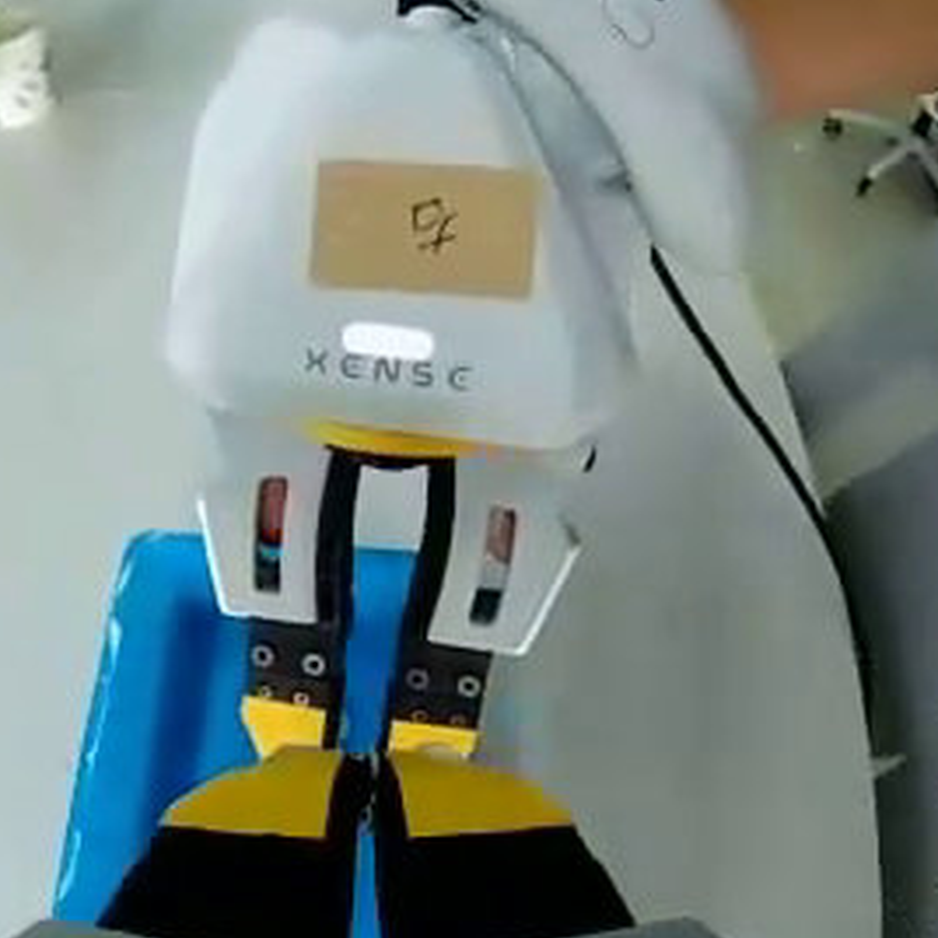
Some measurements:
How far is the tan sticker at pixel column 397, row 225 away from the blue container at pixel column 162, row 729? Answer in a sentence.
A straight line from the tan sticker at pixel column 397, row 225 to the blue container at pixel column 162, row 729 would be 233mm long.
Okay, and how long is the tan sticker at pixel column 397, row 225? Answer in a sentence.
At full length, the tan sticker at pixel column 397, row 225 measures close to 25mm.
Pick the farther one: the tan sticker at pixel column 397, row 225 or the blue container at pixel column 162, row 729. Answer in a sentence.
Between the tan sticker at pixel column 397, row 225 and the blue container at pixel column 162, row 729, the one lying at greater depth is the blue container.
